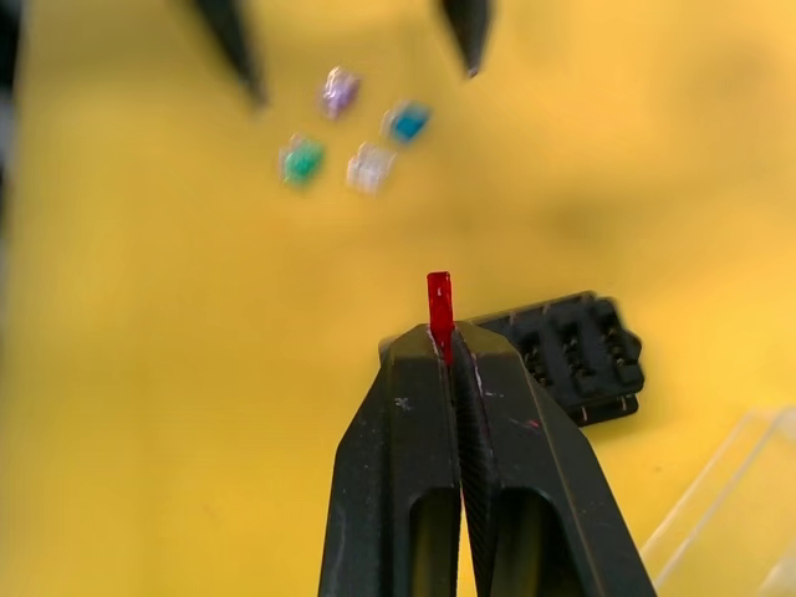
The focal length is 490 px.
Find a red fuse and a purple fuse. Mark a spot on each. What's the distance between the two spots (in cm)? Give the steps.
Red fuse: pixel (438, 299), depth ≈ 9.4 cm
Purple fuse: pixel (337, 91), depth ≈ 24.8 cm
Difference in the image plane ≈ 11.1 cm
Depth difference = 24.8 − 9.4 = 15.4 cm
Straight-line distance = √(difference in the image plane² + depth difference²) = √(11.1² + 15.4²) = 19.0 cm
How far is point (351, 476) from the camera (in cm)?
6.2
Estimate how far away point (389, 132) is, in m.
0.239
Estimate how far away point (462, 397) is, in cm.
7.7
